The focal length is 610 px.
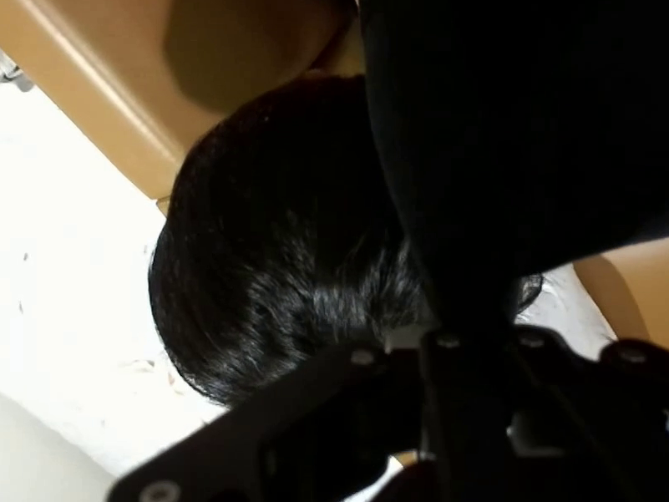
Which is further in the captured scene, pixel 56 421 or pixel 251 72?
pixel 56 421

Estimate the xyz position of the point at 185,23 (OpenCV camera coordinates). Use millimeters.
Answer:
(-197, -302, 825)

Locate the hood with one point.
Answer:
(562, 124)

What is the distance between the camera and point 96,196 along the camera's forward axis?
117.8 cm

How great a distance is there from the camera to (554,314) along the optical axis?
1.19 meters

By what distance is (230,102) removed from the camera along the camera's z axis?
2.860 feet

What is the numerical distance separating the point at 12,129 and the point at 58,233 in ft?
0.87

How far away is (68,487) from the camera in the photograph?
2253 mm

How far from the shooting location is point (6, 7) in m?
0.76

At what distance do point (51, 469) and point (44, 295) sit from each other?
1026 millimetres

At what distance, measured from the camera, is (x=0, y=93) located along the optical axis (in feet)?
3.42

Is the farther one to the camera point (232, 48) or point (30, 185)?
point (30, 185)

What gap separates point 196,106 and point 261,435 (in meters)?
0.80

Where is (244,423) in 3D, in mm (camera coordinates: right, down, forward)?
(-15, 29, 103)

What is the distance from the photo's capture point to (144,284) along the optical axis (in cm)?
134.1

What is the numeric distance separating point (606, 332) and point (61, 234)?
3.861 ft

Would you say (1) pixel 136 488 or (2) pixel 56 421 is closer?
(1) pixel 136 488

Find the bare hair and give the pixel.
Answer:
(285, 249)

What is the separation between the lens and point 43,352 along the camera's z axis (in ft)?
5.79
